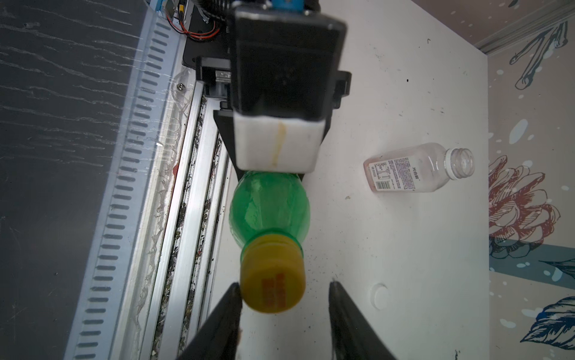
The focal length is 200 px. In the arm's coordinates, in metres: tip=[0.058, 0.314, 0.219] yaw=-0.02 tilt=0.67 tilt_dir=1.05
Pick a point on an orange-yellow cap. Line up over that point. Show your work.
Orange-yellow cap: at (272, 280)
Going straight down, the gripper lands at: (287, 292)
Error right in the picture ≈ -0.008 m
Error up in the picture ≈ 0.009 m
Picture right, in the arm's axes = (cos(yaw), sin(yaw)) = (cos(-0.02), sin(-0.02)) = (1.000, -0.020)
Picture up, in the arm's axes = (-sin(yaw), cos(yaw)) = (0.020, 1.000)
Move = error right × picture right + error up × picture up = -0.008 × (1.000, -0.020) + 0.009 × (0.020, 1.000) = (-0.008, 0.009) m
Goal = tip + move = (0.058, 0.314) + (-0.008, 0.009) = (0.050, 0.323) m
Distance to move = √((-0.008)² + 0.009²) = 0.012 m
Lined up before moving (within 0.02 m)? 0.012 < 0.02, so yes
